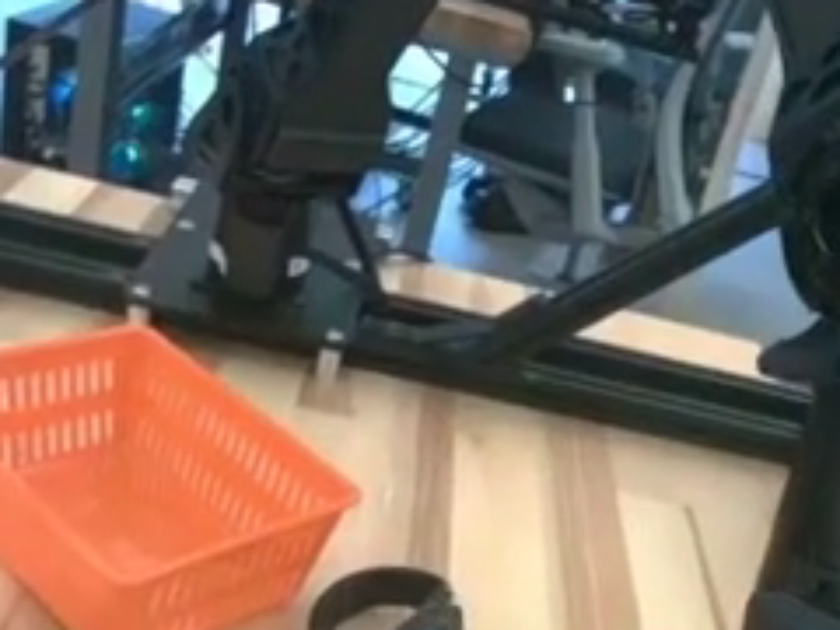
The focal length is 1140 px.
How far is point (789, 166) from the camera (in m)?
0.300
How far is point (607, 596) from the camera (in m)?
0.530
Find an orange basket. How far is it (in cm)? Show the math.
Location: (131, 481)
Edges: (11, 571), (212, 376)
Span in the image = √((212 - 11)² + (571 - 376)²) = 280 px
Real span ≈ 11.8 cm
Distance = focal length · real span / span in the image = 1140 · 11.8 / 280 = 48.0 cm
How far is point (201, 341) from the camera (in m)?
0.633
